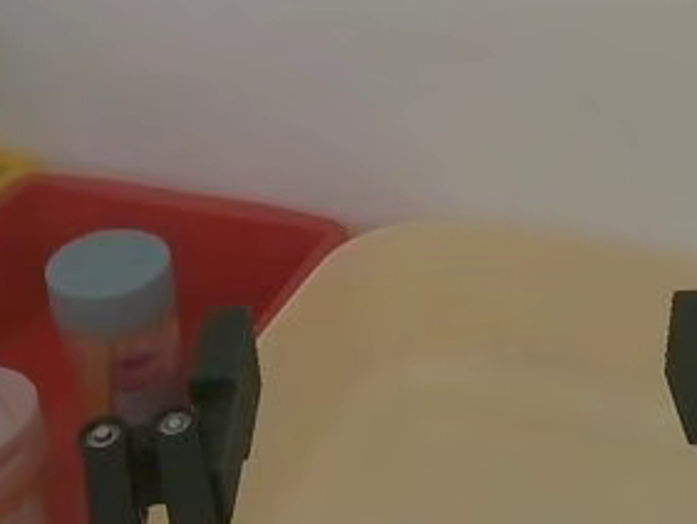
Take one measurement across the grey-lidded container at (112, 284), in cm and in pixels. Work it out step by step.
Actual size ≈ 4.5 cm
Edges: (62, 335), (177, 318)
Size in the image = √((177 − 62)² + (335 − 318)²) = 116 px
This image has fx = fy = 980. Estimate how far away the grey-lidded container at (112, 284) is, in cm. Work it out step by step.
Depth = focal length × actual size / size in the image = 980 × 4.5 / 116 = 38.0 cm
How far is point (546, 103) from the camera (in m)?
0.415
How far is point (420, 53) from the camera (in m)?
0.428
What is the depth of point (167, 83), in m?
0.478
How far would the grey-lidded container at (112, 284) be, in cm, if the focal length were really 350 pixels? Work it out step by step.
Depth = focal length × actual size / size in the image = 350 × 4.5 / 116 = 13.6 cm
